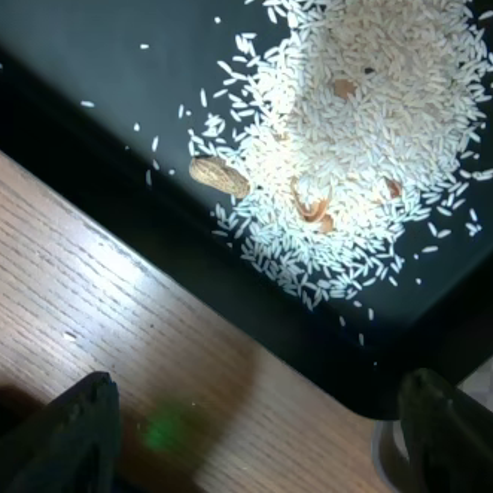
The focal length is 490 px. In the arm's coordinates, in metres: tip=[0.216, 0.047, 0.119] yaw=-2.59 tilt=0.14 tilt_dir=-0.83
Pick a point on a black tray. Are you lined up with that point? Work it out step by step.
Black tray: at (15, 45)
Spot straight below the gripper: (261, 211)
Error right in the image ≈ -0.103 m
Error up in the image ≈ 0.071 m
Image right, in the arm's axes = (cos(yaw), sin(yaw)) = (cos(-2.59), sin(-2.59)) = (-0.852, -0.524)
Image up, in the arm's axes = (-sin(yaw), cos(yaw)) = (0.524, -0.852)
Move = error right * image right + error up * image up = -0.103 * (-0.852, -0.524) + 0.071 * (0.524, -0.852) = (0.125, -0.007) m
Target = tip + move = (0.216, 0.047) + (0.125, -0.007) = (0.341, 0.040) m
Length of the move = sqrt(0.125^2 + (-0.007)^2) = 0.125 m
Lined up (within 0.02 m)? 0.125 >= 0.02, so no
